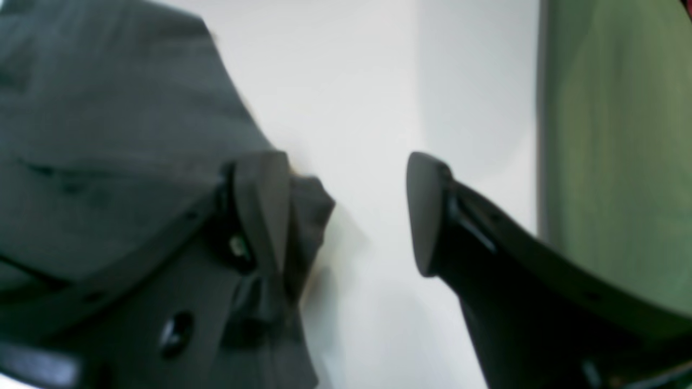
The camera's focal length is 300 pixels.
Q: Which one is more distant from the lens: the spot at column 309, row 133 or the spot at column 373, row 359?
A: spot at column 309, row 133
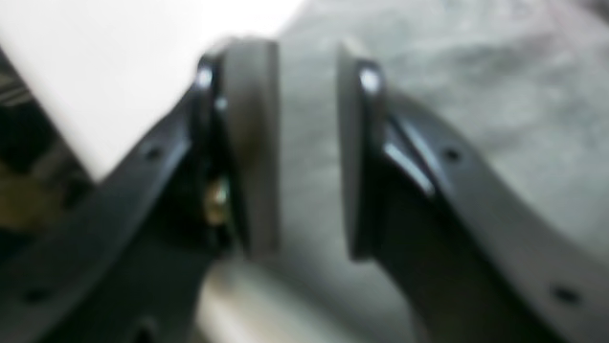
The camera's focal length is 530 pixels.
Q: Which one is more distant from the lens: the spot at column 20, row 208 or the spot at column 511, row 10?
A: spot at column 20, row 208
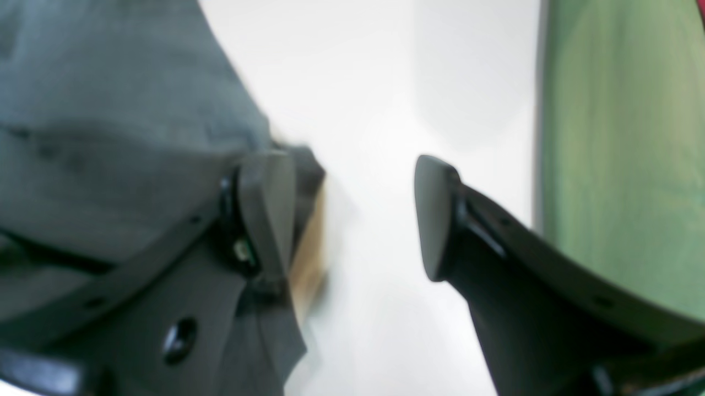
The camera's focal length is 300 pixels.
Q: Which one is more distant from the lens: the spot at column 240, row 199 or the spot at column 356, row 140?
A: spot at column 356, row 140
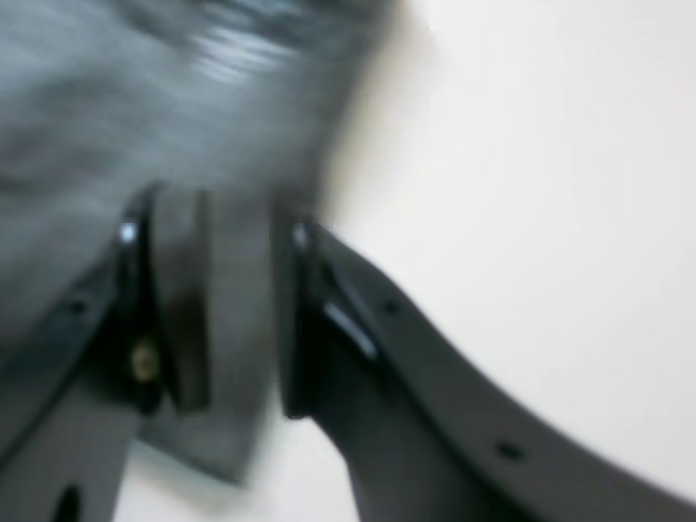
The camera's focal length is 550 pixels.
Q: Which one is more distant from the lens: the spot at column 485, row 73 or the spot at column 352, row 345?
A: spot at column 485, row 73
